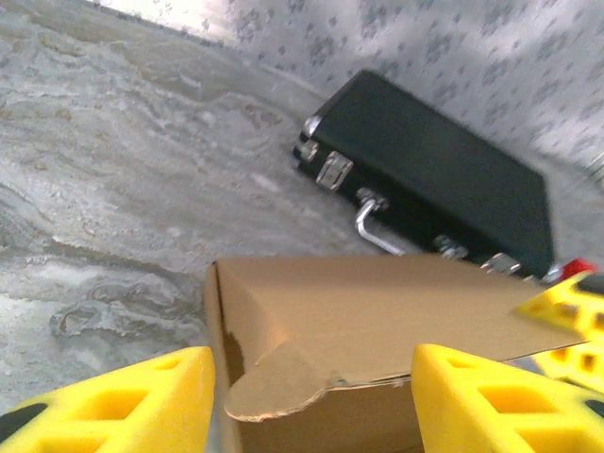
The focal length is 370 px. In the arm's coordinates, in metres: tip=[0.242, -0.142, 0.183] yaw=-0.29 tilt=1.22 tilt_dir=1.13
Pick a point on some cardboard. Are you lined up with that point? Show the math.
Cardboard: pixel (315, 335)
Spot straight below the gripper: (274, 403)
Error right in the image ≈ 0.016 m
Error up in the image ≈ 0.029 m
Image right, in the arm's axes = (cos(yaw), sin(yaw)) = (cos(-0.29), sin(-0.29)) = (0.958, -0.286)
Image up, in the arm's axes = (-sin(yaw), cos(yaw)) = (0.286, 0.958)
Move = error right × image right + error up × image up = 0.016 × (0.958, -0.286) + 0.029 × (0.286, 0.958) = (0.024, 0.023) m
Goal = tip + move = (0.242, -0.142) + (0.024, 0.023) = (0.266, -0.119) m
Length of the move = √(0.024² + 0.023²) = 0.033 m
Lined up (within 0.02 m)? 0.033 ≥ 0.02, so no
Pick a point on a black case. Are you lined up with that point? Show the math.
Black case: pixel (413, 170)
Spot straight below the gripper: (274, 403)
Error right in the image ≈ 0.156 m
Error up in the image ≈ 0.269 m
Image right, in the arm's axes = (cos(yaw), sin(yaw)) = (cos(-0.29), sin(-0.29)) = (0.958, -0.286)
Image up, in the arm's axes = (-sin(yaw), cos(yaw)) = (0.286, 0.958)
Move = error right × image right + error up × image up = 0.156 × (0.958, -0.286) + 0.269 × (0.286, 0.958) = (0.226, 0.213) m
Goal = tip + move = (0.242, -0.142) + (0.226, 0.213) = (0.468, 0.071) m
Length of the move = √(0.226² + 0.213²) = 0.311 m
Lined up (within 0.02 m)? 0.311 ≥ 0.02, so no
